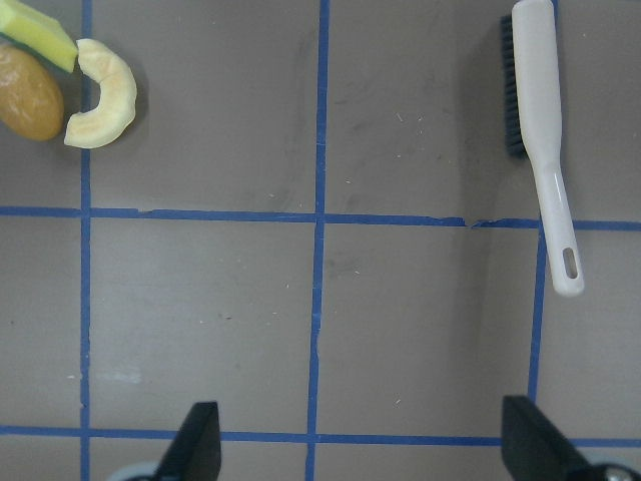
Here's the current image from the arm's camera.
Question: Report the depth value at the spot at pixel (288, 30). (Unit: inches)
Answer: 18.6 inches

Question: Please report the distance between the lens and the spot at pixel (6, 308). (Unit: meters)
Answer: 0.490 meters

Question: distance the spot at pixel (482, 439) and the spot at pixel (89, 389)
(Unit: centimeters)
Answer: 42.8 centimeters

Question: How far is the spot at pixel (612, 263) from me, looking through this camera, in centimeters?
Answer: 49.5 centimeters

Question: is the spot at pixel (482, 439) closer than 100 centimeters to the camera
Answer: Yes

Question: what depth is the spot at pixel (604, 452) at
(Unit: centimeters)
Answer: 51.0 centimeters

